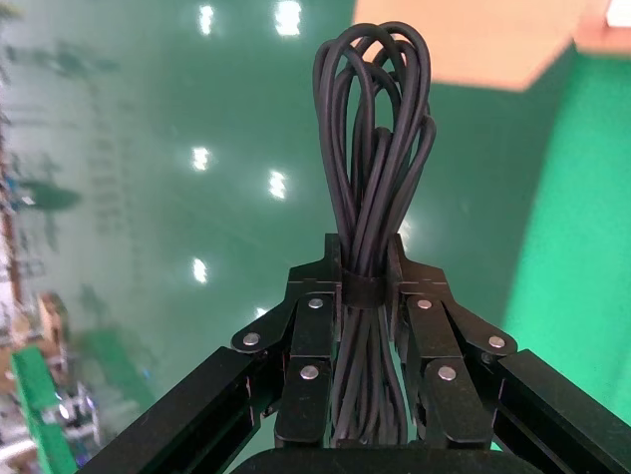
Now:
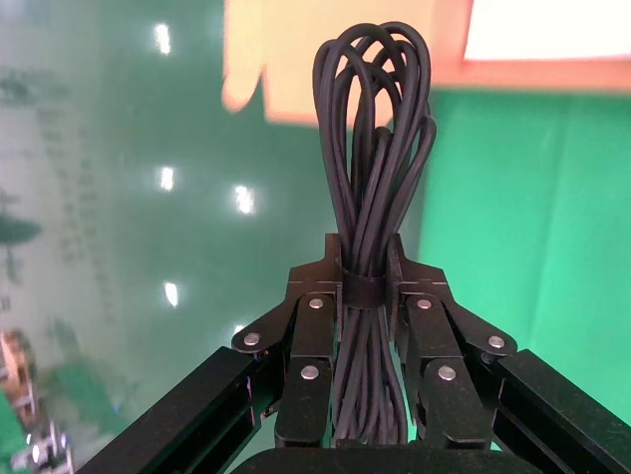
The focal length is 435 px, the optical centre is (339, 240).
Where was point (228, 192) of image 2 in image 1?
hidden
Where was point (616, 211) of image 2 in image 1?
out of view
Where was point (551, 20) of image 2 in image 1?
out of view
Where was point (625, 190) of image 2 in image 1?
out of view
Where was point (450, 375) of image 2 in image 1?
on the gripper
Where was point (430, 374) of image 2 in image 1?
on the gripper
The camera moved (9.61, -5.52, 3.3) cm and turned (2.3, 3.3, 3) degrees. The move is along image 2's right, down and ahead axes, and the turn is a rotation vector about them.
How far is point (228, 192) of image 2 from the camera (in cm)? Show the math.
Match in image 1: hidden, so can't triangulate
Estimated depth ~ 58.2 cm
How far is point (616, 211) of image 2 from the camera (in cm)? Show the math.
Match in image 1: out of view, so can't triangulate
Estimated depth ~ 29.7 cm
